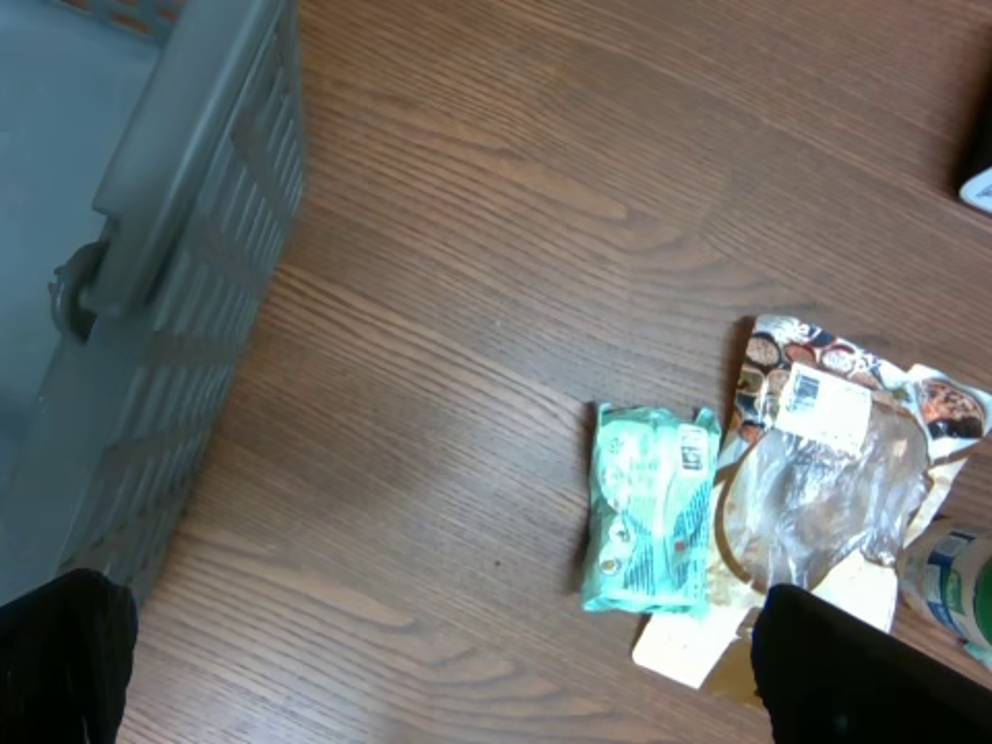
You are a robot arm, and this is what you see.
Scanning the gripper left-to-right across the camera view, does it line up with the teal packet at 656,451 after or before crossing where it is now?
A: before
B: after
B
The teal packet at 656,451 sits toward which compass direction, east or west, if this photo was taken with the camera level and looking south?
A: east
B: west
B
